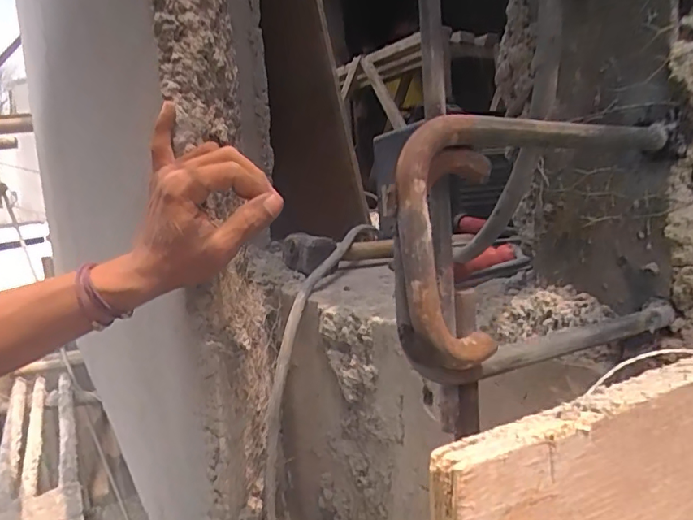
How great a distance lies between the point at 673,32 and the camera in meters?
0.242

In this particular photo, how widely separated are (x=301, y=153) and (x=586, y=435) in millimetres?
1141

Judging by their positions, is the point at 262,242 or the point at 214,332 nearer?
the point at 214,332

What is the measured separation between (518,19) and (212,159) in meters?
0.225

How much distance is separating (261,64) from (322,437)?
524 millimetres

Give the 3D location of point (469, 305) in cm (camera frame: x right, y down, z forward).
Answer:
(4.6, 1.7, 19.5)

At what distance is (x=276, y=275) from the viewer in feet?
1.921

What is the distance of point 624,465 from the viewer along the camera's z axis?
14.0 centimetres

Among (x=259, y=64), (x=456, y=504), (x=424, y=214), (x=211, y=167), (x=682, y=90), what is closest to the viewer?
(x=456, y=504)

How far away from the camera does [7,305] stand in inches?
14.52

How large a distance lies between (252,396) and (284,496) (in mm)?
193

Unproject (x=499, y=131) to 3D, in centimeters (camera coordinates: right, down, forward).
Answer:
(5.3, -4.5, 18.3)

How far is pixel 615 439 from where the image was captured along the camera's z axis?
136mm

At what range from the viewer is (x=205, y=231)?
1.212 ft

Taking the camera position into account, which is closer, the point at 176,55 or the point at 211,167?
the point at 211,167

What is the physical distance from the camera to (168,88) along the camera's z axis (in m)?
0.421

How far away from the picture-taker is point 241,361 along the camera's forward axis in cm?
47.6

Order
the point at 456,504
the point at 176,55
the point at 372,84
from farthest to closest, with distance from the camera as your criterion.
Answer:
the point at 372,84 > the point at 176,55 > the point at 456,504

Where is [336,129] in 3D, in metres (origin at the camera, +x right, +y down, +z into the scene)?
(-0.020, -0.256, 1.023)

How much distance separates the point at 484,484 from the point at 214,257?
285 millimetres

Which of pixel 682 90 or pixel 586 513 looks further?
pixel 682 90

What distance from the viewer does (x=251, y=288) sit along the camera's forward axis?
0.562m
